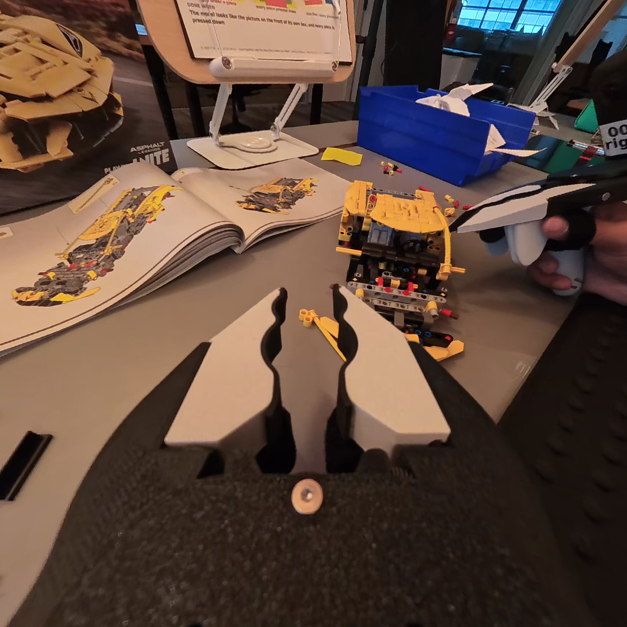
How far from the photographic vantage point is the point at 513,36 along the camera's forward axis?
4242mm

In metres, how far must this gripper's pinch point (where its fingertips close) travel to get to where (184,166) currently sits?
0.427

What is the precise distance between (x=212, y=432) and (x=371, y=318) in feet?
0.229

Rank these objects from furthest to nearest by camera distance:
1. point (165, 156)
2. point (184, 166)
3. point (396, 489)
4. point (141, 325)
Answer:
1. point (184, 166)
2. point (165, 156)
3. point (141, 325)
4. point (396, 489)

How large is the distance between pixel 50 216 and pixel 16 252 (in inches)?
2.61

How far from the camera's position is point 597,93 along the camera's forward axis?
22.1 cm

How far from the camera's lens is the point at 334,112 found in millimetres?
3727

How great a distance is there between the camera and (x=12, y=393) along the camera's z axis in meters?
0.171

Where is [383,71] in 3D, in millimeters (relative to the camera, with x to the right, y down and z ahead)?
(298, -1032, 1123)

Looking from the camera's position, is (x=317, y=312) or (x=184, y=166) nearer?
(x=317, y=312)

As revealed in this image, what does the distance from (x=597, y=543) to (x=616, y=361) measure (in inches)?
5.92

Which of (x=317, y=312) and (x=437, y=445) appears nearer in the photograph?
(x=437, y=445)

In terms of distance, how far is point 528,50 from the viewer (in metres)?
4.262

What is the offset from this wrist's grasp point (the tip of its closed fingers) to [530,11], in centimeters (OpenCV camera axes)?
(348.5, -483.4, 407.2)

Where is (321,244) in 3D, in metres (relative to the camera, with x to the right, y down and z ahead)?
(0.010, -0.084, 0.321)

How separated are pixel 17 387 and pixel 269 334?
0.199 meters

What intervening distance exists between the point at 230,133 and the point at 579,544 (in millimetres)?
2851

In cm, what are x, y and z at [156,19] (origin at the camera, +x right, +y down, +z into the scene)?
(-17.9, -33.7, 30.1)

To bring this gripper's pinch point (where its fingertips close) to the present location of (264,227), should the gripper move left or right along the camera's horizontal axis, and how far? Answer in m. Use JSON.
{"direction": "left", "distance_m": 0.056}

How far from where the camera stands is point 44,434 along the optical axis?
155 millimetres

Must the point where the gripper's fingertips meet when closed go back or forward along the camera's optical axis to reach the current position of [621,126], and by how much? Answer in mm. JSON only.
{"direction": "forward", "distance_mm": 70}

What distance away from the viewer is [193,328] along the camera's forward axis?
0.723 ft

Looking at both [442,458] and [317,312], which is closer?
[442,458]

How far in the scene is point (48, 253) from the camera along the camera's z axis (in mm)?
259

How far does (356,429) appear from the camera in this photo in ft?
0.237

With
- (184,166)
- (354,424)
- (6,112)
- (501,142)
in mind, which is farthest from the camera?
(501,142)

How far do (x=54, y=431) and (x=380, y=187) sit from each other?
1.626 feet
